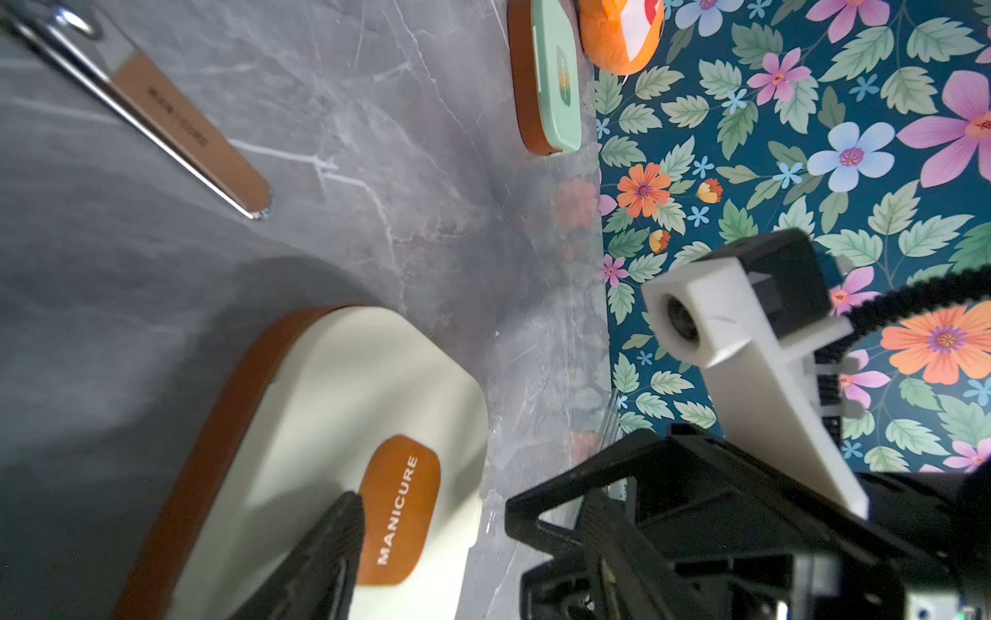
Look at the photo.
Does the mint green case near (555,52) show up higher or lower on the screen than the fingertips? higher
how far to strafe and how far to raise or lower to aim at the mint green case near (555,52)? right: 5.8 cm and up: 13.4 cm
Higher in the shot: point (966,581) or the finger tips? the finger tips
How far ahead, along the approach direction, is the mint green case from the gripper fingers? around 25.1 cm
